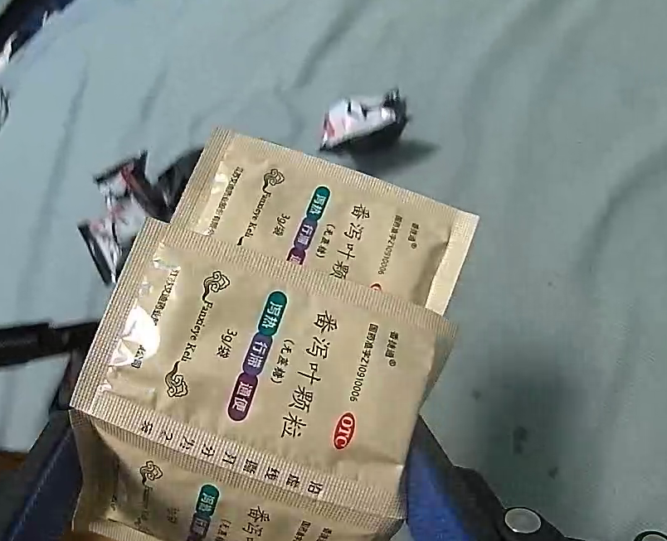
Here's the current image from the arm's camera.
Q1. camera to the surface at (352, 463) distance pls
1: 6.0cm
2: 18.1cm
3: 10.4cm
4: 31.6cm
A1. 3

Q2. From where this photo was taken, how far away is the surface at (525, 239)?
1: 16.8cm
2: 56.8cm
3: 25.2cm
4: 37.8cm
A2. 3

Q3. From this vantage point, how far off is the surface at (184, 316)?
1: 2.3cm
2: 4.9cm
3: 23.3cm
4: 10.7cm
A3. 4

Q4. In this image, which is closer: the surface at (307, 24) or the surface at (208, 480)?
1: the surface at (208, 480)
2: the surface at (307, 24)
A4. 1

